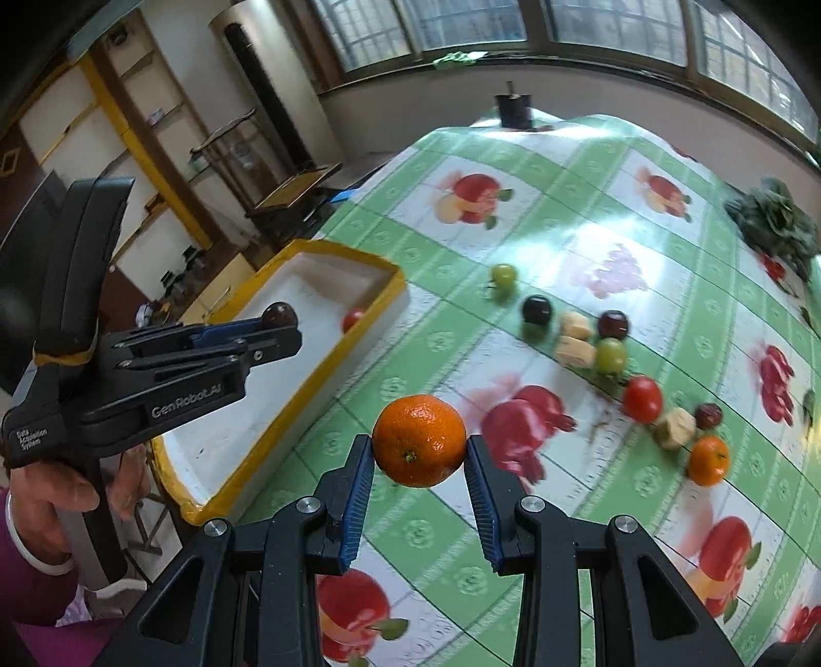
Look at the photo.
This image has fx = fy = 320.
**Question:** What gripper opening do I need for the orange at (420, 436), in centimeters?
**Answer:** About 3.5 centimetres.

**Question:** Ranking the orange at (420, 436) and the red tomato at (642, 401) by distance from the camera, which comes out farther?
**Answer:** The red tomato.

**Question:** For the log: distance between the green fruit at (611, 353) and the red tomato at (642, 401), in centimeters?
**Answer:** About 4.4 centimetres.

